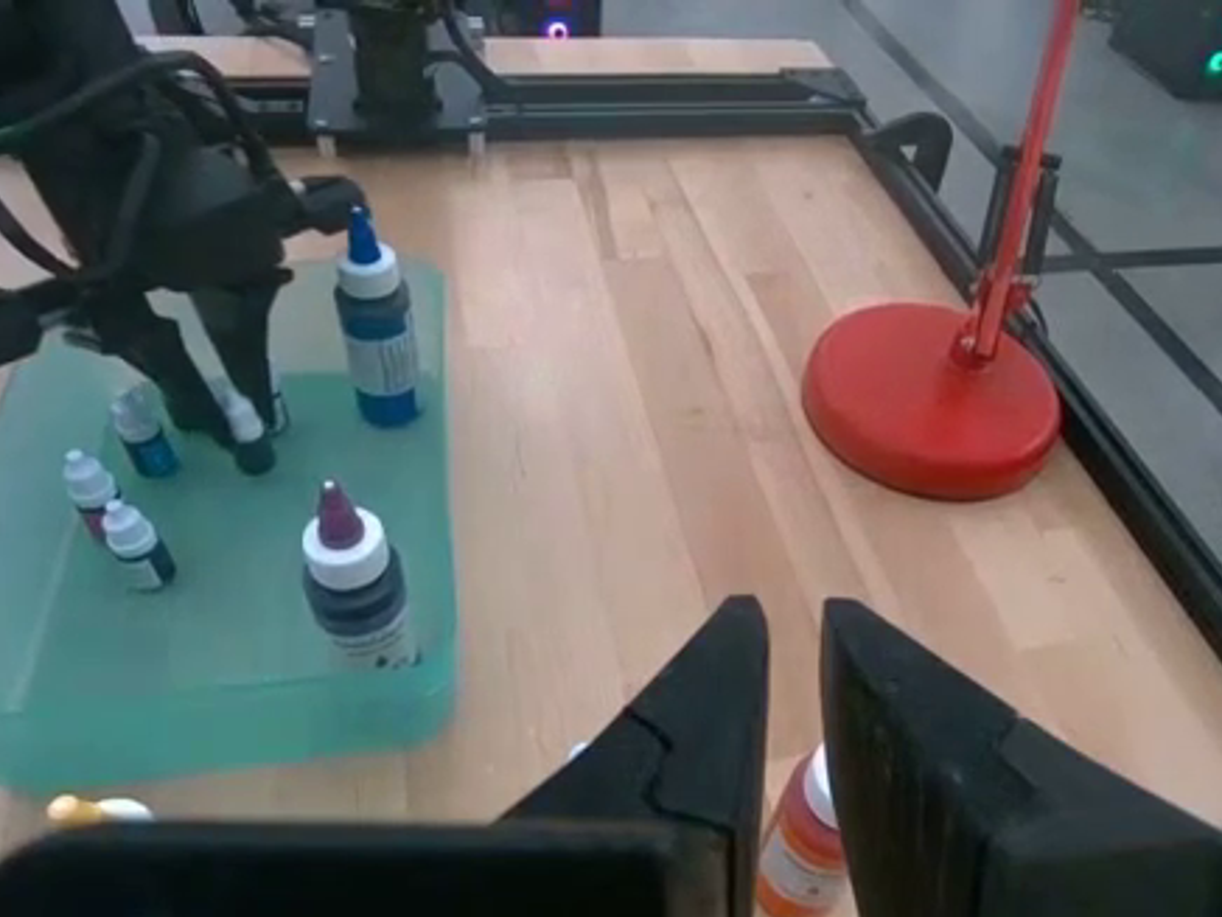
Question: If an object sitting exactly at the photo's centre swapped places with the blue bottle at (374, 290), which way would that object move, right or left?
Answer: left

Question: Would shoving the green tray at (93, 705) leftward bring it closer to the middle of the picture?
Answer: no

